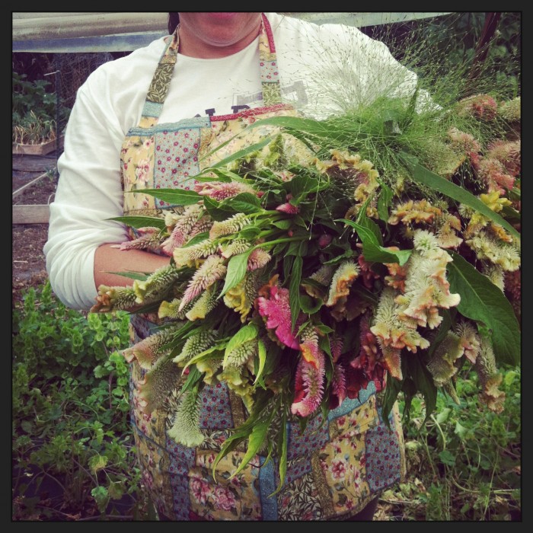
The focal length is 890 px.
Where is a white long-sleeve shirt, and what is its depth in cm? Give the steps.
Position in the image: (193, 92)
Endpoints: (50, 205), (358, 31)
Apparent size = √((358 - 50)² + (205 - 31)²) = 354 px
True size ≈ 57.0 cm
Depth = focal length · true size / apparent size = 890 · 57.0 / 354 = 143.3 cm
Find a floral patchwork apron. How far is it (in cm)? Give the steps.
Position in the image: (311, 453)
Endpoints: (163, 53), (285, 518)
Apparent size = √((285 - 163)² + (518 - 53)²) = 481 px
True size ≈ 76.0 cm
Depth = focal length · true size / apparent size = 890 · 76.0 / 481 = 140.6 cm
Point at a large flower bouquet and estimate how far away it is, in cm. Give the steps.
Position in the image: (336, 268)
Endpoints: (129, 359), (518, 186)
Apparent size = √((518 - 129)² + (359 - 186)²) = 426 px
True size ≈ 50.6 cm
Depth = focal length · true size / apparent size = 890 · 50.6 / 426 = 105.7 cm
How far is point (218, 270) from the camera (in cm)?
101.8
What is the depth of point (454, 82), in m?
1.154
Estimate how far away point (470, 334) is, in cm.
104.1
